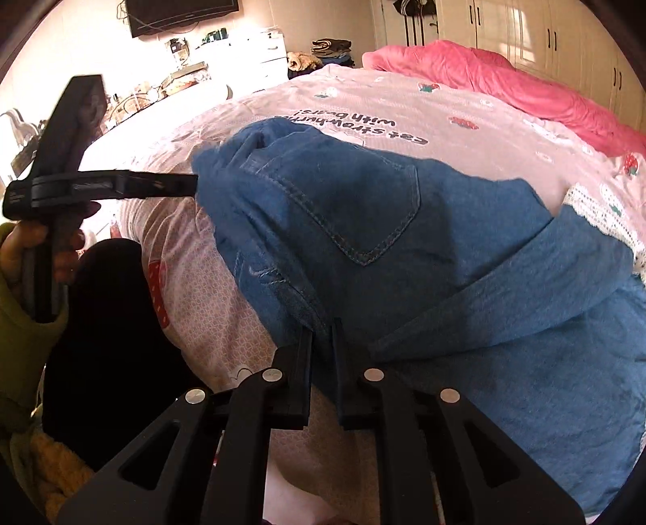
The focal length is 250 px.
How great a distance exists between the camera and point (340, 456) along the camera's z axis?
9.7 centimetres

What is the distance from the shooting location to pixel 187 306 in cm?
17.0

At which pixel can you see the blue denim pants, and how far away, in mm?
(363, 225), 142 mm

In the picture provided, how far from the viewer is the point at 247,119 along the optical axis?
15.90 inches

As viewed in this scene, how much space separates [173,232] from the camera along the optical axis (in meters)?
0.214

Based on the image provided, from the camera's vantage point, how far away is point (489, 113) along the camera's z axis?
1.173ft

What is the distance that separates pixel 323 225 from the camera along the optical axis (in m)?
0.138

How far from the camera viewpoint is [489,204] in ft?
0.433

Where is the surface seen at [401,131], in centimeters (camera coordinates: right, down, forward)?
(11.1, -18.4, 29.1)

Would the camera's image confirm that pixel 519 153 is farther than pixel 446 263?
Yes

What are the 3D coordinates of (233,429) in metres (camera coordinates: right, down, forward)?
(-0.023, 0.042, 0.051)

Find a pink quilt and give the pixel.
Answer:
[504, 76]

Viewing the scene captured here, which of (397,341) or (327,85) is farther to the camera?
(327,85)

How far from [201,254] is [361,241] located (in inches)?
5.24

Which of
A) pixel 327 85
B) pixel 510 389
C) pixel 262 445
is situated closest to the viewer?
pixel 262 445

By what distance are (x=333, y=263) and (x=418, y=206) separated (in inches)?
2.61

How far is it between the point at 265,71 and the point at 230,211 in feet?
5.263

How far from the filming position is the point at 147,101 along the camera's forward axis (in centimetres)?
91.1

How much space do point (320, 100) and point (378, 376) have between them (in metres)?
0.501
